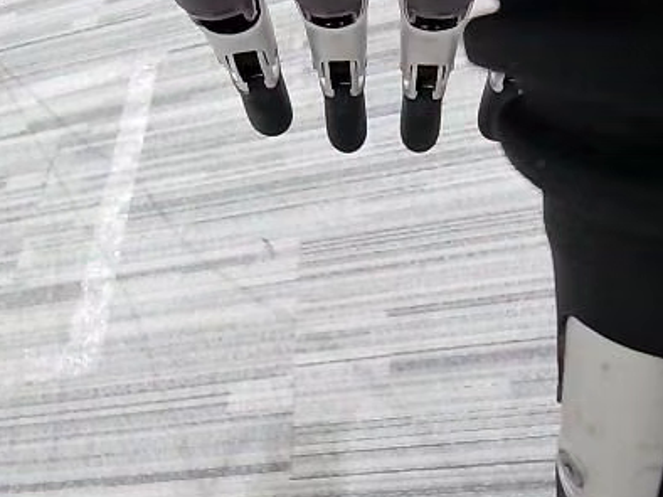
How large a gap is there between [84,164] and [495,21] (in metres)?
0.971

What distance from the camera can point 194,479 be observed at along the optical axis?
0.589 meters

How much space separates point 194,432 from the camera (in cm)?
61.5

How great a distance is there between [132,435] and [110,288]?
0.224m

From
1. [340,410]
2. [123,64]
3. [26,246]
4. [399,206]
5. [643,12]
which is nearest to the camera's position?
[643,12]

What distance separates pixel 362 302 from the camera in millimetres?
615

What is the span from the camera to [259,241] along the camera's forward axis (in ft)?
2.351

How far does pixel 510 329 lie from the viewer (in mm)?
540

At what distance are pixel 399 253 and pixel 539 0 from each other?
0.576 m

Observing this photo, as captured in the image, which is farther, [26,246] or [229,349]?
[26,246]

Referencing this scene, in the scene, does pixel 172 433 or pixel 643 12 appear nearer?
pixel 643 12

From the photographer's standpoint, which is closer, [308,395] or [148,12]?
[308,395]

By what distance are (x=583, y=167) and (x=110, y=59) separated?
1150 mm

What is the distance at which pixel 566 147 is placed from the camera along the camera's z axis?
0.067 meters

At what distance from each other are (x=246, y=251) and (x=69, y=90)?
0.589 m

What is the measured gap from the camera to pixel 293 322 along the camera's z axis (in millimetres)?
635

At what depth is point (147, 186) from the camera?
0.853m

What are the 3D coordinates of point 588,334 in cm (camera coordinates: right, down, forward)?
(4.2, 1.4, 7.7)

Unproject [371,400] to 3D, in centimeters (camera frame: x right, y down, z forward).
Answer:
(4.5, 16.9, 55.7)

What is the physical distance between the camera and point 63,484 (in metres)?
0.645

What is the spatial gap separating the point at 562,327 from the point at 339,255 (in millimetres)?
577

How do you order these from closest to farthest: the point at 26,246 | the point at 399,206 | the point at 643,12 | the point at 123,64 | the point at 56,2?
the point at 643,12 < the point at 399,206 < the point at 26,246 < the point at 123,64 < the point at 56,2

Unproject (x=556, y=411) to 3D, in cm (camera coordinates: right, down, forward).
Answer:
(22.9, 16.7, 48.7)
